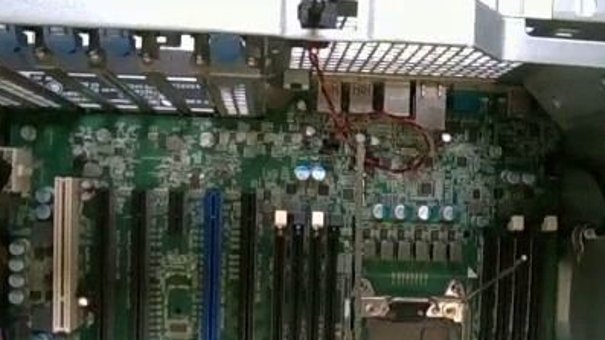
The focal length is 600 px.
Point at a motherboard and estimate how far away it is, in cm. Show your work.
Location: (217, 272)
Edge pixels: (8, 304), (550, 277)
Span in pixels = √((550 − 8)² + (304 − 277)²) = 543 px
Actual span ≈ 31.8 cm
Depth = focal length × actual span / span in pixels = 600 × 31.8 / 543 = 35.1 cm
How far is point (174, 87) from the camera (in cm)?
27.3
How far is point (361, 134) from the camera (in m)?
0.345
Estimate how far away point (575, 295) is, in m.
0.352
